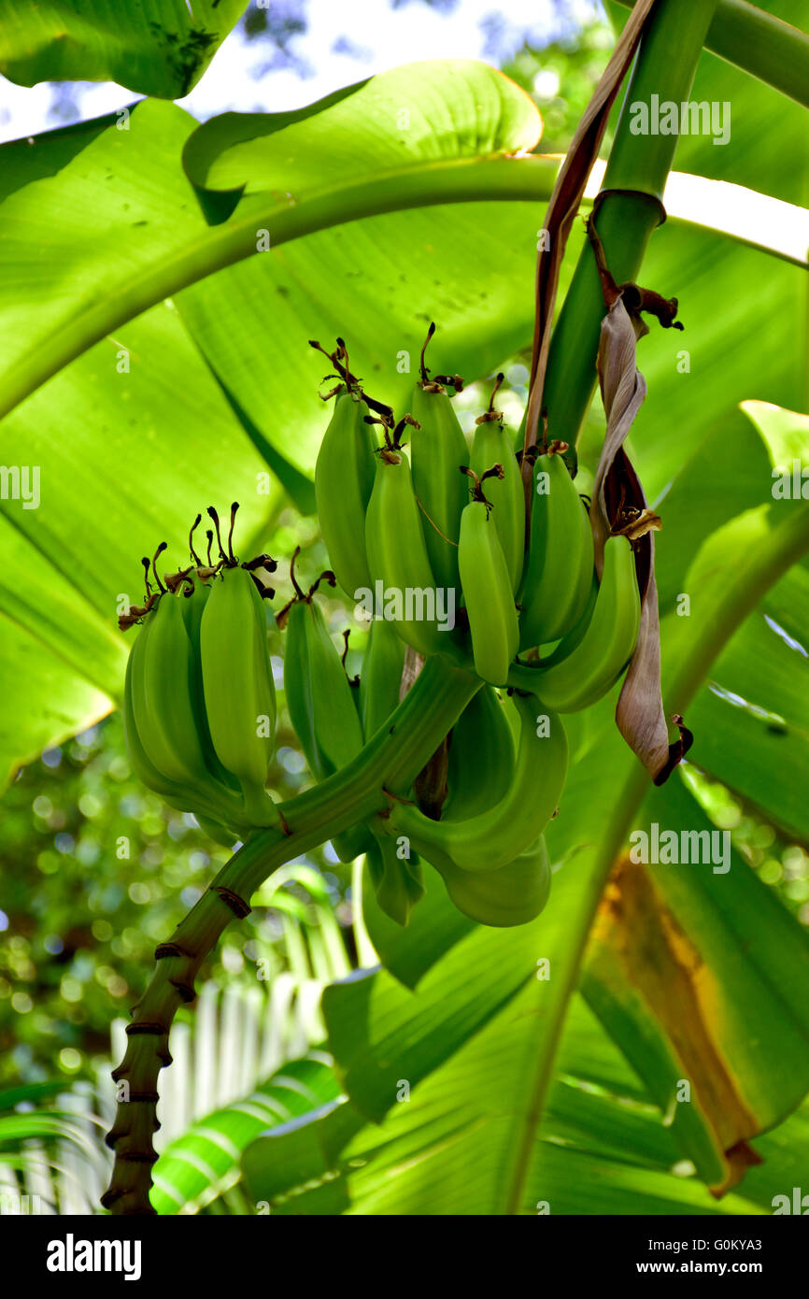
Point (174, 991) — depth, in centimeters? That's 74.8 centimeters.
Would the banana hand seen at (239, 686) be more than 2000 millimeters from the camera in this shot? no
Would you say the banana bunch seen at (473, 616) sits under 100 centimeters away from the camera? yes
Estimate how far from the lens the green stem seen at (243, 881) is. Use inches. Its depth is about 31.1 inches.
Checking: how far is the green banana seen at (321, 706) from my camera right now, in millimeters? About 974 millimeters.
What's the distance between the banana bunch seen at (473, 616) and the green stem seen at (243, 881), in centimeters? Estimated: 18.5 centimeters.
